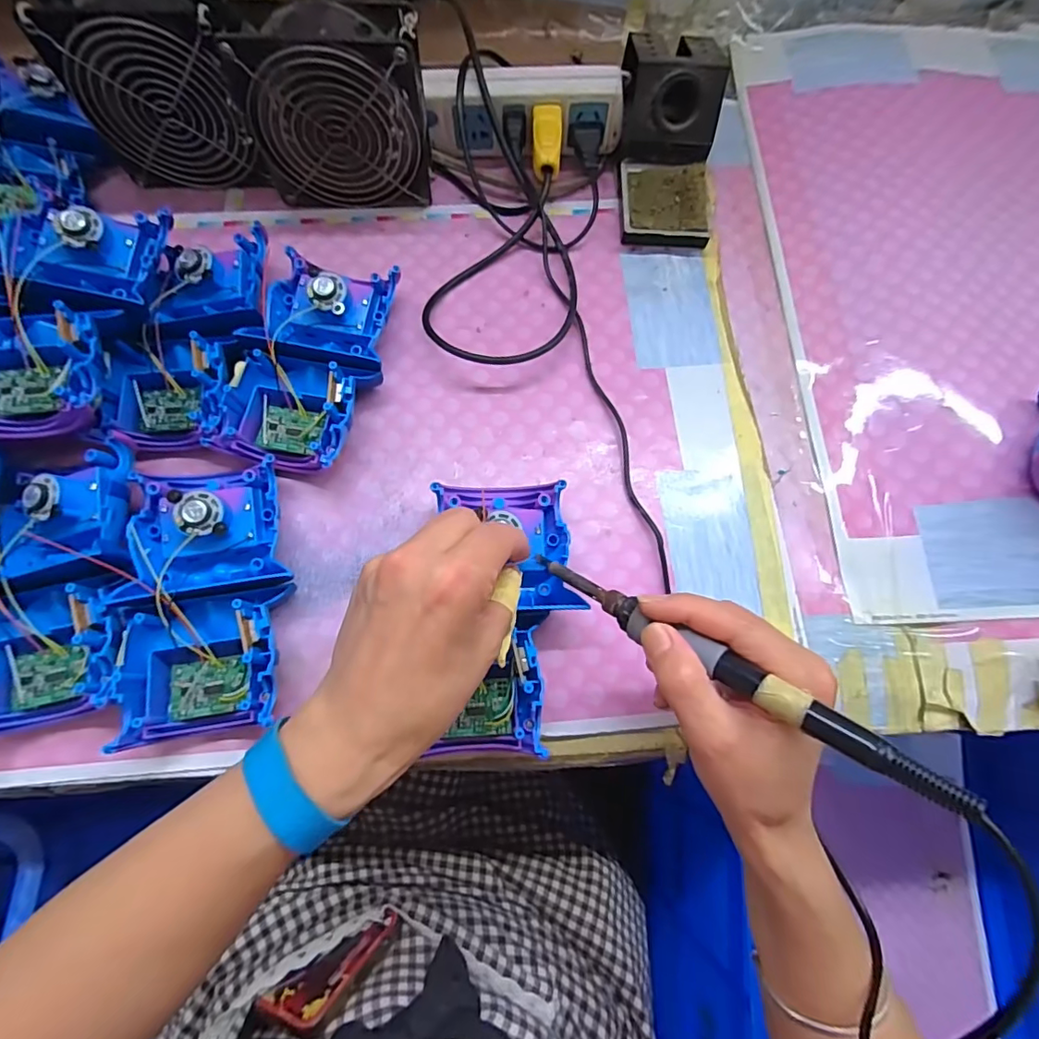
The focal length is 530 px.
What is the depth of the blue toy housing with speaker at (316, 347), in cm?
36.7
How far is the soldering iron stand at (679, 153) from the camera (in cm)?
41.8
